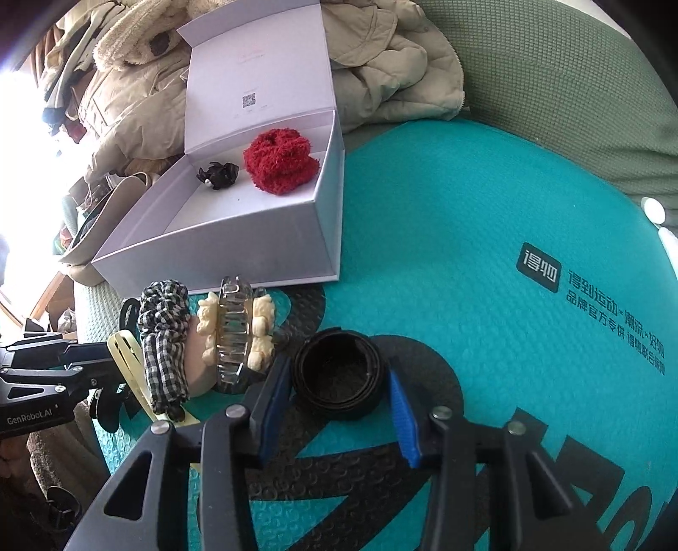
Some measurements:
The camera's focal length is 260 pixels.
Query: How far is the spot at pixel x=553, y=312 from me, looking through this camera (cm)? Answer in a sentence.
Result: The depth of the spot at pixel x=553, y=312 is 13.0 cm.
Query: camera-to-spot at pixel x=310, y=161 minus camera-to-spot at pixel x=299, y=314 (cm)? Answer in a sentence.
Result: The distance from the camera to the spot at pixel x=310, y=161 exceeds that to the spot at pixel x=299, y=314 by 6.6 cm.
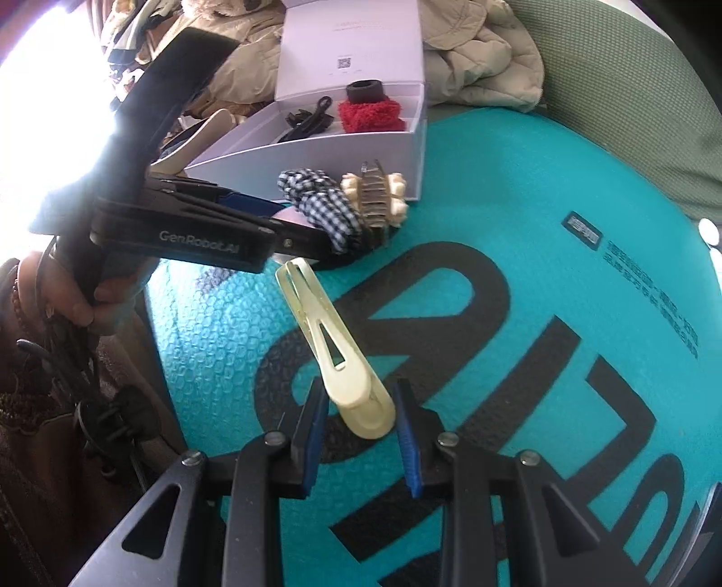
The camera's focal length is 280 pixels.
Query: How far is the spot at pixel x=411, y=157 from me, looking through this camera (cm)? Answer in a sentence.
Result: The depth of the spot at pixel x=411, y=157 is 17.5 cm.
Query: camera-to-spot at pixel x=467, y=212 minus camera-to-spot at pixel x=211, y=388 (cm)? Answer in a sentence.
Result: The distance from the camera to the spot at pixel x=467, y=212 exceeds that to the spot at pixel x=211, y=388 by 5.0 cm.
